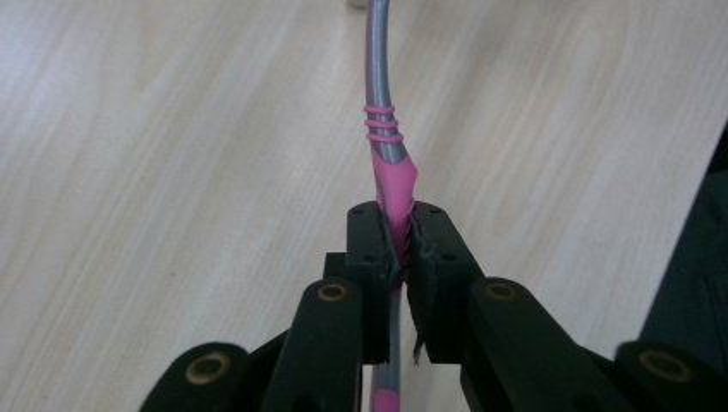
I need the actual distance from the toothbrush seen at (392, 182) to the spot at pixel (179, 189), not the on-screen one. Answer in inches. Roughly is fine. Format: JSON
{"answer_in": 4}

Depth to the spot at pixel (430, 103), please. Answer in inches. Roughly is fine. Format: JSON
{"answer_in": 7}

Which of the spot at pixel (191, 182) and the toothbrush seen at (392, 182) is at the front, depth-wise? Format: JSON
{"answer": "toothbrush seen at (392, 182)"}

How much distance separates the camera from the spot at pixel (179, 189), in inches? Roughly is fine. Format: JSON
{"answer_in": 7}

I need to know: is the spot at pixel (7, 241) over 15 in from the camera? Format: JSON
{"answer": false}

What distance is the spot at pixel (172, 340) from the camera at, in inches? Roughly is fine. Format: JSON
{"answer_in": 6}

